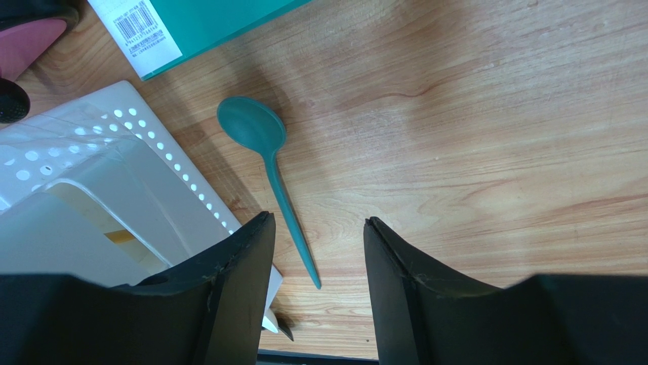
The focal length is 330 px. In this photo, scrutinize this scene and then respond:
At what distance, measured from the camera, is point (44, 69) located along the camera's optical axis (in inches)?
9.47

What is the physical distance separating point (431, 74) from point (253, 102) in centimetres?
9.3

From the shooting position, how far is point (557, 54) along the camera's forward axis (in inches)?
5.40

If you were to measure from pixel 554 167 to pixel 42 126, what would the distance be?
10.36 inches

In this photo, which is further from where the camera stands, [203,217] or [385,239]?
[203,217]

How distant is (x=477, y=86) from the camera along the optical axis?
0.15 metres

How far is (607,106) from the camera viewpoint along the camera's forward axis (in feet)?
0.47

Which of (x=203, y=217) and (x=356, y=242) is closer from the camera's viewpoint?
(x=203, y=217)

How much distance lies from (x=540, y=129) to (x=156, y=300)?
0.17 metres

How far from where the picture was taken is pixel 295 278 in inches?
11.33

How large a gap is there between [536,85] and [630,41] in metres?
0.03

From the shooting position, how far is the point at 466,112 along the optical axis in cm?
16.2

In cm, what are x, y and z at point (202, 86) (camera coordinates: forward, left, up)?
(20.4, 7.4, 5.9)

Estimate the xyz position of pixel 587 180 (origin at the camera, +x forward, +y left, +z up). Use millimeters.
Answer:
(162, -134, 1)

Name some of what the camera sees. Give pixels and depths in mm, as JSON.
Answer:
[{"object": "teal board", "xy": [220, 19], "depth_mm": 160}, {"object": "teal spoon", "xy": [262, 152], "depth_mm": 209}]

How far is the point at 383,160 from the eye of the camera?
0.19m

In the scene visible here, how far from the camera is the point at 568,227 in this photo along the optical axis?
17.9 cm

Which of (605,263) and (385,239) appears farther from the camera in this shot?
(605,263)
